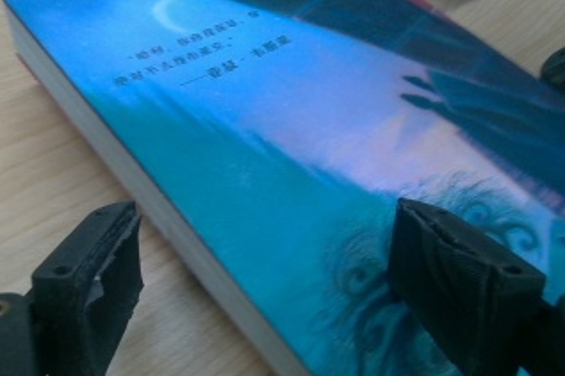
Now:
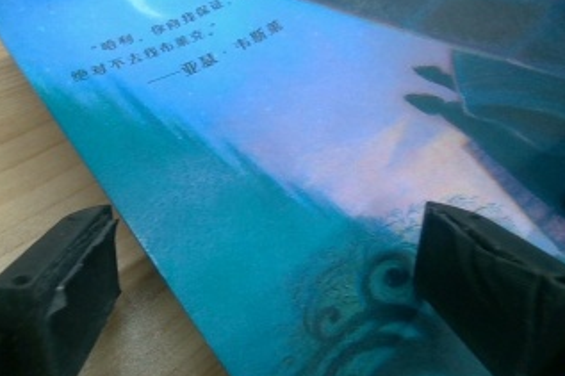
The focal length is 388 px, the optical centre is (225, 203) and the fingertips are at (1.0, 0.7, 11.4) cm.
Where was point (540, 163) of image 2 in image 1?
[518, 149]
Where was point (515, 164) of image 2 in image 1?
[501, 149]
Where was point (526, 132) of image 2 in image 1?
[500, 126]
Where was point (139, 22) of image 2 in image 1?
[167, 36]
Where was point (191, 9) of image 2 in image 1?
[210, 26]
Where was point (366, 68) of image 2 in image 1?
[364, 73]
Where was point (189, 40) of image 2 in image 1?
[211, 50]
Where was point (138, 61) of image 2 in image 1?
[169, 67]
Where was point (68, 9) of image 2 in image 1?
[105, 27]
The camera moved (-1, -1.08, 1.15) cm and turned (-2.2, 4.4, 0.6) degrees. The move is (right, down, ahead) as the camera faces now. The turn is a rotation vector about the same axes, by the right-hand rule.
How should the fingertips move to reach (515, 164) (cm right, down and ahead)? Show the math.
In image 1: (501, 149)
Lens distortion: small
Corrected for the turn = (501, 149) rotated by (2.2, -4.4, -0.6) degrees = (459, 134)
Parallax in x = 459 - 515 = -56 px
Pixels from centre = 459 - 225 = 234 px
Depth = (focal length * move right - pixels from centre * move ahead) / parallax = (388 * (-1) - 234 * 1.15) / (-56) = (-388 - 269.1) / (-56) = -657.1 / (-56) = 11.7 cm
Right of the camera ≈ 8.9 cm
Down from the camera ≈ -1.2 cm
From the fingertips = (right, down, depth) - fingertips = (8.9, -1.2, 11.7) - (1.0, 0.7, 11.4) = (7.9, -1.9, 0.3) cm
If I closed now, would that point be between the fingertips? no
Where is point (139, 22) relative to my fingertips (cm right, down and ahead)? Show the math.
In image 1: (167, 36)
Lens distortion: small
Corrected for the turn = (167, 36) rotated by (2.2, -4.4, -0.6) degrees = (133, 16)
Parallax in x = 133 - 139 = -6 px, too small to triangulate
Estimated depth ≈ 12.2 cm
Right of the camera = (x - centre x) * depth / focal length = (139 - 225) * 12.2 / 388 = -2.7 cm
Down from the camera = (y - centre y) * depth / focal length = (22 - 203) * 12.2 / 388 = -5.7 cm
From the fingertips = (right, down, depth) - fingertips = (-2.7, -5.7, 12.2) - (1.0, 0.7, 11.4) = (-3.7, -6.4, 0.8) cm
If I closed now, would that point be between the fingertips? no
